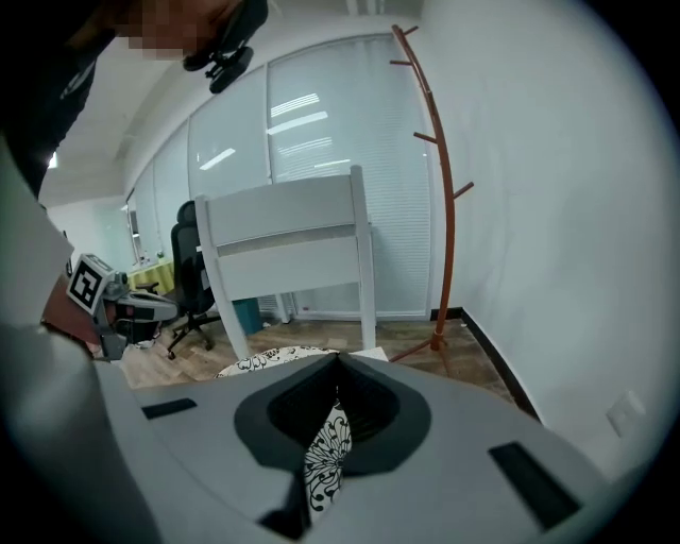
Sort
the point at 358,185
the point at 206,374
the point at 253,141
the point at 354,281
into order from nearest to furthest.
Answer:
the point at 358,185 → the point at 354,281 → the point at 206,374 → the point at 253,141

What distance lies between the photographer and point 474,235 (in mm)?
821

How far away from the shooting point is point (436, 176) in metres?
0.828

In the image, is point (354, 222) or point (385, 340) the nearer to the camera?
point (354, 222)

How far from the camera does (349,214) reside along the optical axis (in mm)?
311

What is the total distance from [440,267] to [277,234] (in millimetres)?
1072

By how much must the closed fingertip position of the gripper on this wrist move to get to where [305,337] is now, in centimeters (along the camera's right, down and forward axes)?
(-24.9, 42.8, 102.4)

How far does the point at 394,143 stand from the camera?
2.688ft

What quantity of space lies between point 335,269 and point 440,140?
588mm

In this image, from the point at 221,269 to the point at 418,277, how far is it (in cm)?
112.1

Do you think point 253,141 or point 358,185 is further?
point 253,141

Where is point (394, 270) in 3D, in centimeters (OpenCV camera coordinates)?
(38.4, -1.6, 109.0)

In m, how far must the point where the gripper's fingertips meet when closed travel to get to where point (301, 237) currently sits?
0.251

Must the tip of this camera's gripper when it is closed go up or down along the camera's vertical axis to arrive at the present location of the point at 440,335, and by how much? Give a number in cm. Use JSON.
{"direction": "down", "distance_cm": 23.8}

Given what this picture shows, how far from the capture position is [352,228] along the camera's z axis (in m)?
0.323

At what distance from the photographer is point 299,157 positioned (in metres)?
0.951

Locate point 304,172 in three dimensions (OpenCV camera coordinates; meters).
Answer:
(-0.243, -0.686, 0.980)

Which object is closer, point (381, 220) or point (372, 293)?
point (372, 293)

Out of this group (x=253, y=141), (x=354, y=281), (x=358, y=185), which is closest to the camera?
(x=358, y=185)

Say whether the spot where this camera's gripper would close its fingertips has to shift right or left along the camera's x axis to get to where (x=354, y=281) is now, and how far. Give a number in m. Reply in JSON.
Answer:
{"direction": "right", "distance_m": 0.038}

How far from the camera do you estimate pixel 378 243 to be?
105.2 centimetres

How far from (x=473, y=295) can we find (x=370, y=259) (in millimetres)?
994

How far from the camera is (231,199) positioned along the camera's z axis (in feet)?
0.899

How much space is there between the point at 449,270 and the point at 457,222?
562 mm

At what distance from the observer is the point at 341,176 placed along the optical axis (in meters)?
0.292

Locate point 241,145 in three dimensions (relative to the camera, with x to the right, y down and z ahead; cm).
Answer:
(-79.4, -103.4, 96.9)

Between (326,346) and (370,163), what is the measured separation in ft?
4.038
